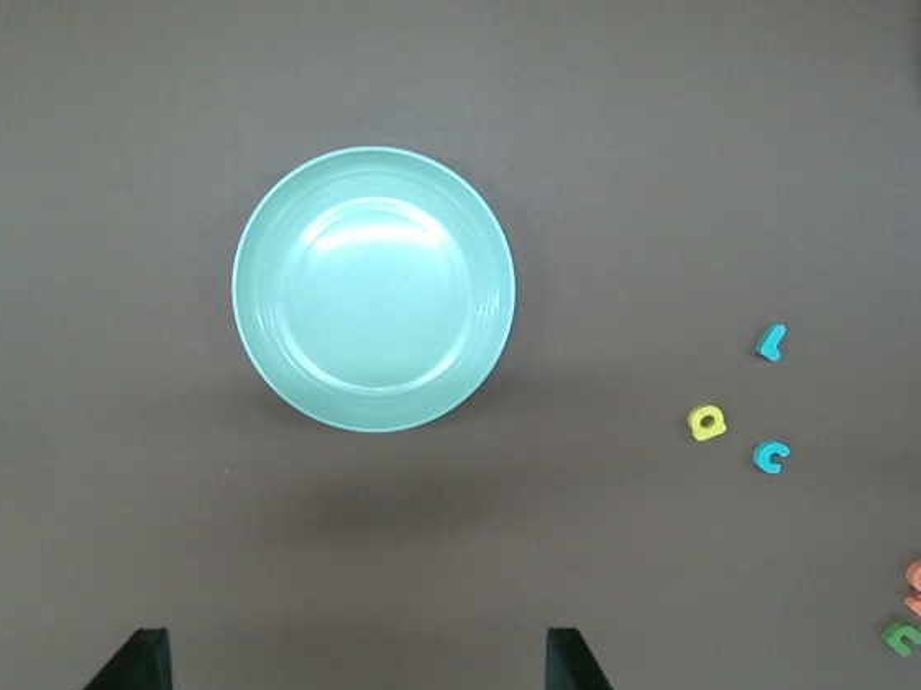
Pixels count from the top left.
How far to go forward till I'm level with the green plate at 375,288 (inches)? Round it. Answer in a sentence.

Looking down the gripper's axis, the fingertips are behind the green plate at 375,288 by 12 in.

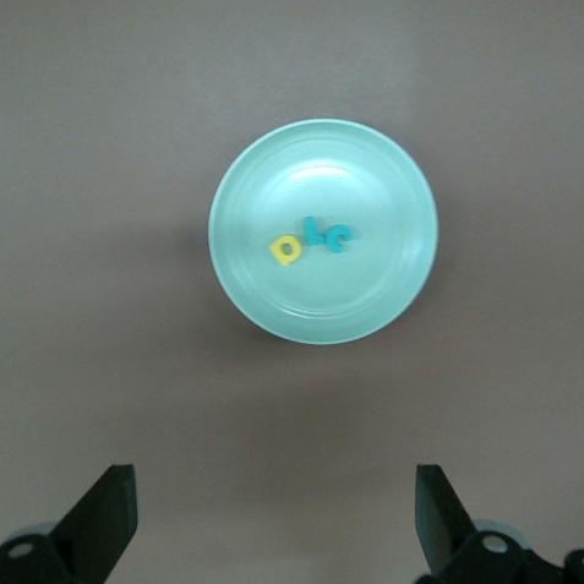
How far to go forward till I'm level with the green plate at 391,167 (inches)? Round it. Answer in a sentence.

Looking down the gripper's axis, the fingertips are behind the green plate at 391,167 by 10 in.

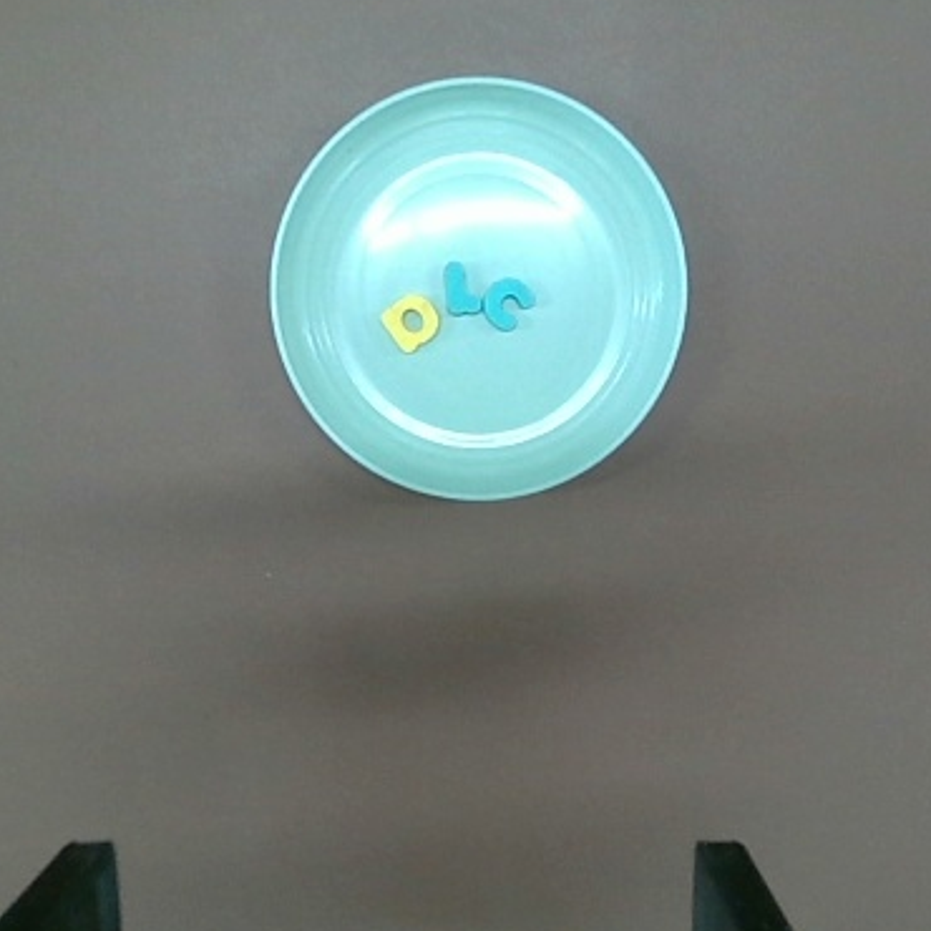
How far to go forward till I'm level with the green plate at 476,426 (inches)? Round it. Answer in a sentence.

Looking down the gripper's axis, the fingertips are behind the green plate by 13 in.

